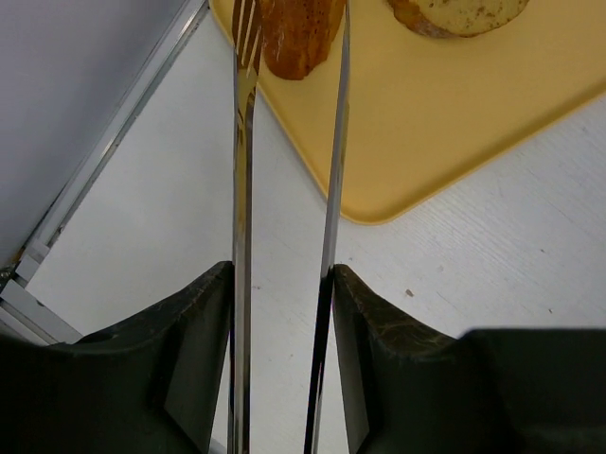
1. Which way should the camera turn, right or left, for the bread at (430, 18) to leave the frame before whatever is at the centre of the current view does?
Left.
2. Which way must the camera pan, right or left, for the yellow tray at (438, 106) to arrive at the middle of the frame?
Right.
